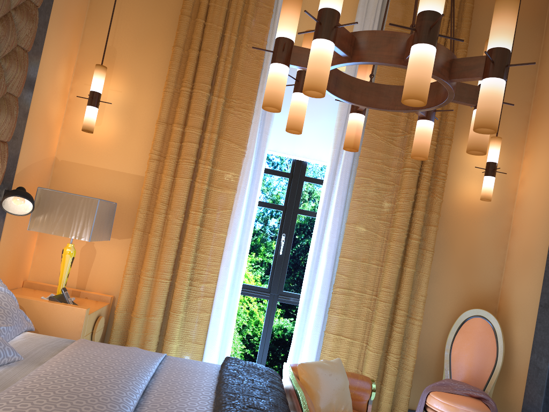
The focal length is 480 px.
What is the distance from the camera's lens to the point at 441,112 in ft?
12.9

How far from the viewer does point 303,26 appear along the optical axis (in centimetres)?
407

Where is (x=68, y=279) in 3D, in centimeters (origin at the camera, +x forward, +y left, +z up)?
(386, 167, -52)

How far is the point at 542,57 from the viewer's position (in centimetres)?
419

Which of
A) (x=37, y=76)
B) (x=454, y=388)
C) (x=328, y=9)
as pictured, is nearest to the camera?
(x=328, y=9)

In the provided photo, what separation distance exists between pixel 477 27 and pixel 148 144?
304cm

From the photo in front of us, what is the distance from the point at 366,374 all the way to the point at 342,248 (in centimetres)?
102

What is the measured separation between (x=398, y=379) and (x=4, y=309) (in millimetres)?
2917

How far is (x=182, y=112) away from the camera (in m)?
3.76

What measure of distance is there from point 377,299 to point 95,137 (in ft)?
8.77

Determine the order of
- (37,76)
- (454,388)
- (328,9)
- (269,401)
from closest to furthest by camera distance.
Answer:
(328,9) → (269,401) → (37,76) → (454,388)

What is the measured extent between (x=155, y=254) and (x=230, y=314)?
769 millimetres

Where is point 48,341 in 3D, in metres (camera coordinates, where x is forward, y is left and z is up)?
(2.84, 1.35, -0.75)

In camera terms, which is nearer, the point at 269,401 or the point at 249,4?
the point at 269,401

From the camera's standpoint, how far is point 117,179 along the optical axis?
3.91 m

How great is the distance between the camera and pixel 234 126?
151 inches

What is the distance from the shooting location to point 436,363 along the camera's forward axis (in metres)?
4.05

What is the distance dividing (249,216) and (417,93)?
2407 mm

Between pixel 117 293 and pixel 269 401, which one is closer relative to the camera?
pixel 269 401

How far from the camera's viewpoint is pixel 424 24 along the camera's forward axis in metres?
1.64

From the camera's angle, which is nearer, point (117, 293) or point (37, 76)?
point (37, 76)

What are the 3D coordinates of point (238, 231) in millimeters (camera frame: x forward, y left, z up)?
(3825, 287, -125)

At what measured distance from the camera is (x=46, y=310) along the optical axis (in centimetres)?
316
